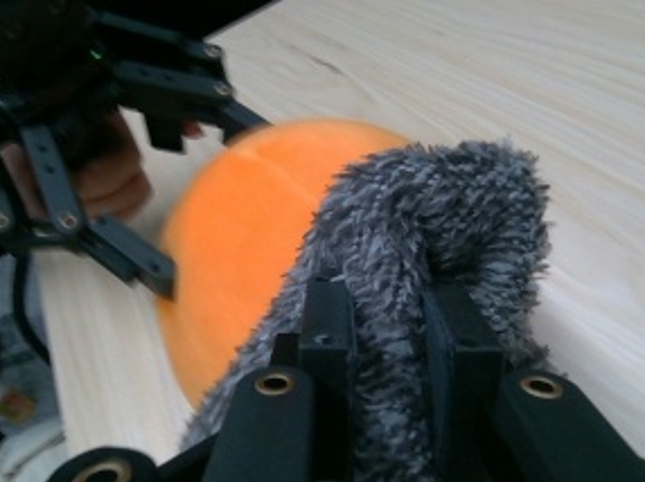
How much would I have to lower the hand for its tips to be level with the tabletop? ~0.095 meters
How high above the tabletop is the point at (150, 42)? ~0.114 meters
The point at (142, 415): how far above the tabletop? ~0.000 meters
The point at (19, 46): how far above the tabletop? ~0.135 meters
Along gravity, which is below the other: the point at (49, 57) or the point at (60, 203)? The point at (60, 203)
